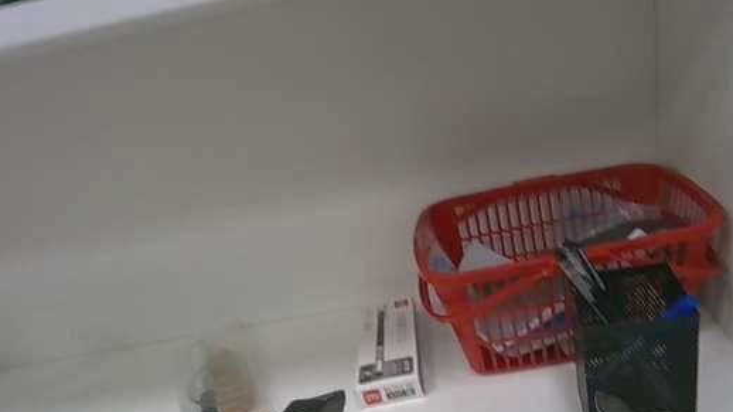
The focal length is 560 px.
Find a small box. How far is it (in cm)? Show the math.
Pixel: (387, 353)
Opposite edges: (358, 355), (417, 349)
Apparent size = sqrt((417 - 358)^2 + (355 - 349)^2) = 59 px
True size ≈ 5.7 cm
Distance = focal length * true size / apparent size = 560 * 5.7 / 59 = 54.1 cm
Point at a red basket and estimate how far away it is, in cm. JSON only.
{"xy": [505, 310], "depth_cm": 44.4}
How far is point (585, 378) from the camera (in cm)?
36.4
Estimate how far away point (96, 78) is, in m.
0.52
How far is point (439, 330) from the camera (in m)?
0.57
